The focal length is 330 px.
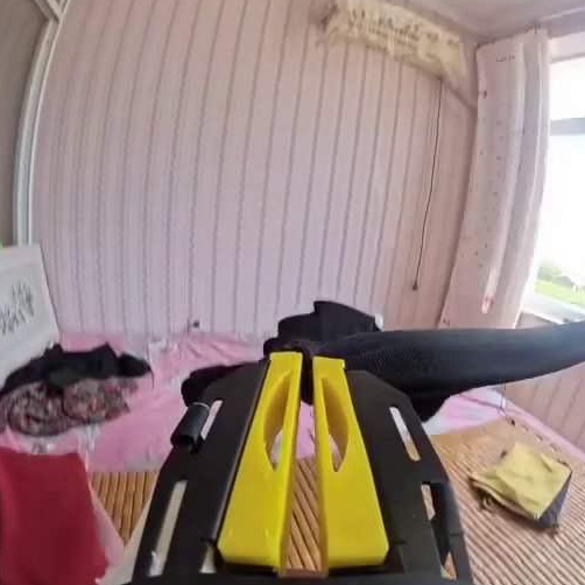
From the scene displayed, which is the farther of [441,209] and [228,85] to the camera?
[441,209]

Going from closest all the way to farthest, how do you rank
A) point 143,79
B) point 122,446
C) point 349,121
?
1. point 122,446
2. point 143,79
3. point 349,121

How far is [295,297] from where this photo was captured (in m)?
2.01

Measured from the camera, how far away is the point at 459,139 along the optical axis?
2050 millimetres

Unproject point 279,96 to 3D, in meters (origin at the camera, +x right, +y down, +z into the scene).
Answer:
(-0.085, -1.113, 1.711)

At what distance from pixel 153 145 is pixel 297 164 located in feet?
2.60

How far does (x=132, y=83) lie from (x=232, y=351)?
1.55 metres

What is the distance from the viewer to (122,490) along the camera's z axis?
60.3 centimetres

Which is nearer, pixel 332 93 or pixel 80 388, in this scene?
pixel 80 388

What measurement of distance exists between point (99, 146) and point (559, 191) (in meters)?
2.77

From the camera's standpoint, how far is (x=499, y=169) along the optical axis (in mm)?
1870

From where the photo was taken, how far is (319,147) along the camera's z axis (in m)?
1.83

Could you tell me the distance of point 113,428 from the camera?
0.90 metres

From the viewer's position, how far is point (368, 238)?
2049 millimetres

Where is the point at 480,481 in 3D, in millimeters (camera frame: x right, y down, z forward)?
(567, 545, 767)

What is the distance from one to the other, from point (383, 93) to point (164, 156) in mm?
1340

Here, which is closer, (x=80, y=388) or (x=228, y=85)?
(x=80, y=388)

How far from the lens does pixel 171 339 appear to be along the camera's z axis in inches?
66.91

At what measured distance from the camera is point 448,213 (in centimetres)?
212.4

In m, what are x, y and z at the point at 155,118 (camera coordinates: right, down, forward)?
(-0.722, -0.947, 1.569)

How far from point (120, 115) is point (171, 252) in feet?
2.66

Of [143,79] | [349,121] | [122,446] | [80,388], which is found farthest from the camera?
[349,121]

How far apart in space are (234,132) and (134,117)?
547 mm
